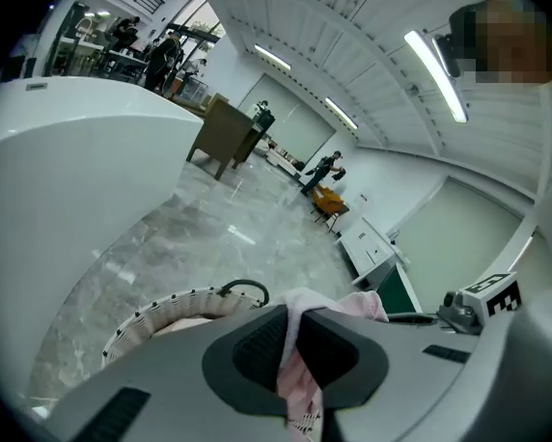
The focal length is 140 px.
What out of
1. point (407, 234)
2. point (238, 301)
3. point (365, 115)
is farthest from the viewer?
point (365, 115)

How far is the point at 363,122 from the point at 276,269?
4342 millimetres

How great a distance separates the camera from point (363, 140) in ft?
14.359

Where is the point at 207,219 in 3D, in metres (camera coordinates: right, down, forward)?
(-0.513, -0.015, 1.045)

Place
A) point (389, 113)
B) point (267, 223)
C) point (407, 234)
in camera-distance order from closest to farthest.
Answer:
1. point (267, 223)
2. point (407, 234)
3. point (389, 113)

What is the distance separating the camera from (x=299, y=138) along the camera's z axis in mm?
4667

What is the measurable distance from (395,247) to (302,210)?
5.933 feet

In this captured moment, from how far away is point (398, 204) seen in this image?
2.366m

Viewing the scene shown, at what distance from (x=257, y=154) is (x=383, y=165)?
383.2 cm

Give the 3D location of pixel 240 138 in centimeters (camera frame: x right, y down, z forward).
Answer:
(-36.8, -84.4, 139.5)

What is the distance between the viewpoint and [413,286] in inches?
59.14

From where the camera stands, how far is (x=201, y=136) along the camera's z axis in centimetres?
136.3

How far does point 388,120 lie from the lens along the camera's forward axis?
2505 mm

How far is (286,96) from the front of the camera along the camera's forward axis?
409.7cm

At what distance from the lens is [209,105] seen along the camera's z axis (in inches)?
166.16

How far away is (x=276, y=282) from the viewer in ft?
3.261

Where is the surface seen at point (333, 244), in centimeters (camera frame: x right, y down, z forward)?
(108.3, 44.3, 259.7)

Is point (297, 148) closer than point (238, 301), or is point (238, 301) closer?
point (238, 301)

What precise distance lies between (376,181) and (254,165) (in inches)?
120.63

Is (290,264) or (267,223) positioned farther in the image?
(267,223)

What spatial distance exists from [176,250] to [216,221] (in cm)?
42.9

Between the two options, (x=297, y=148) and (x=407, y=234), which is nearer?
(x=407, y=234)

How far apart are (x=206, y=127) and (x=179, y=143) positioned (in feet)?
2.845
